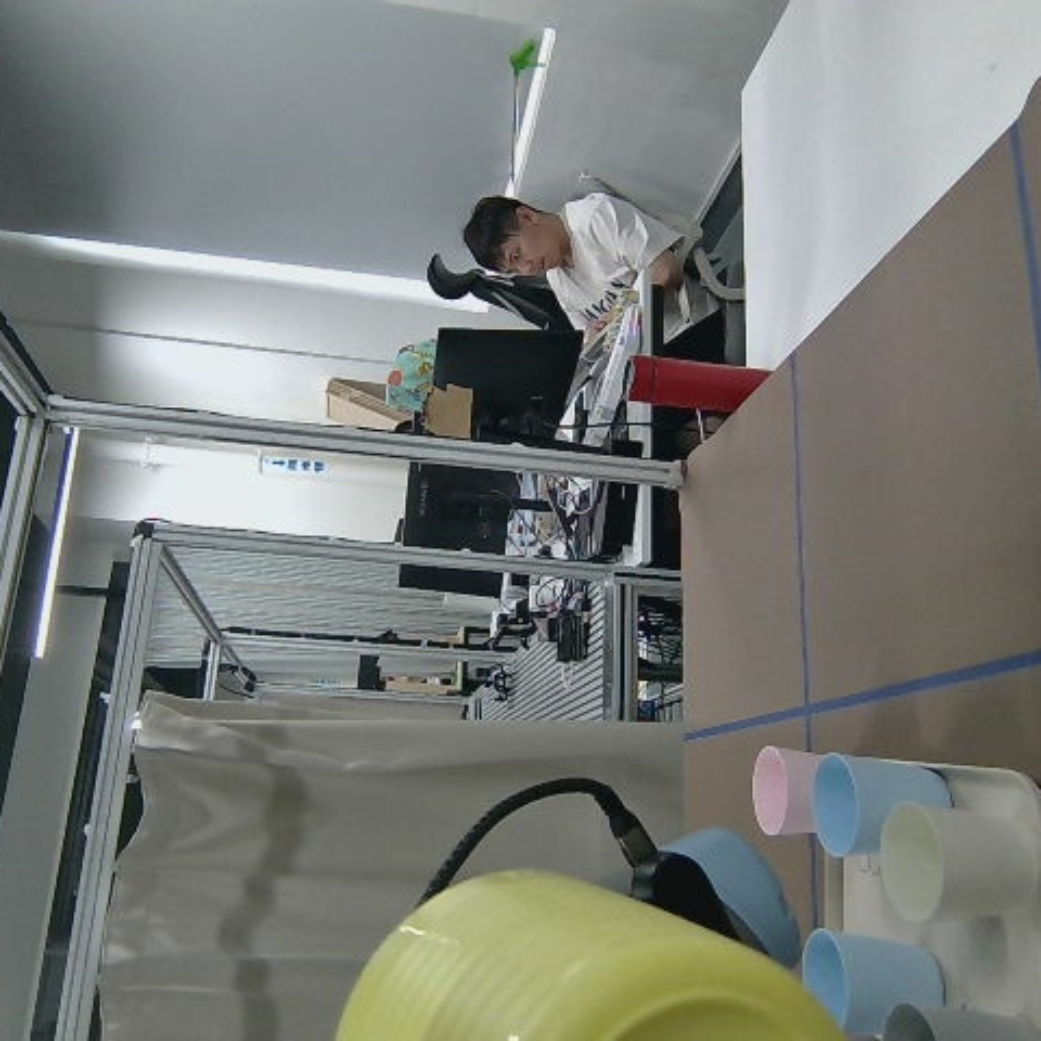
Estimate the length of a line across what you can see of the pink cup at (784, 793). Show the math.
Physical size ≈ 7.0 cm
Endpoints: (781, 833), (788, 748)
Size in the image = √((788 − 781)² + (833 − 748)²) = 85 px
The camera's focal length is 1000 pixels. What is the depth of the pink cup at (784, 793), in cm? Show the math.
Distance = focal length × physical size ÷ size in the image = 1000 × 7.0 ÷ 85 = 82.4 cm
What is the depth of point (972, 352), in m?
0.785
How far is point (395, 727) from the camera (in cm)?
186.6
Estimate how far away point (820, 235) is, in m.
1.333
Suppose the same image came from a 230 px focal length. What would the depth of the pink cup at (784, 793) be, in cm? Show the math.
Distance = focal length × physical size ÷ size in the image = 230 × 7.0 ÷ 85 = 18.9 cm
